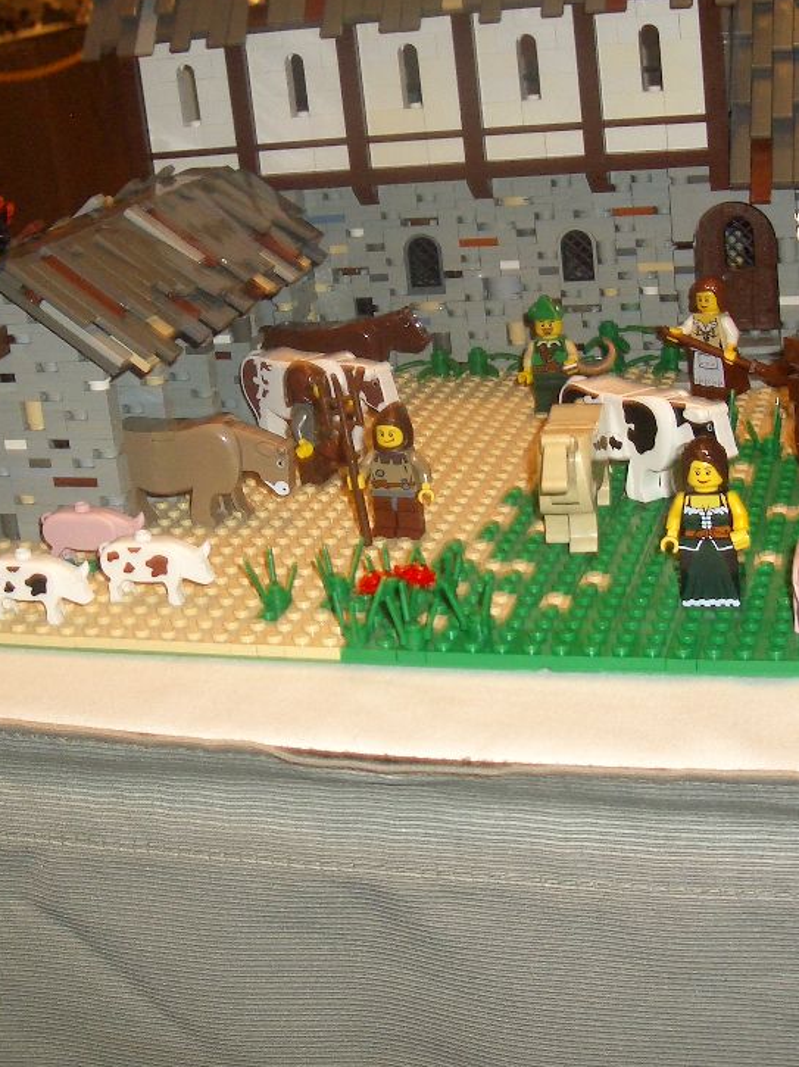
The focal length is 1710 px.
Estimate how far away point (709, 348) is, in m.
0.634
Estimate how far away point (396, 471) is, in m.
0.524
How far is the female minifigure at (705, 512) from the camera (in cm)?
46.1
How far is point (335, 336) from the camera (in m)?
0.668
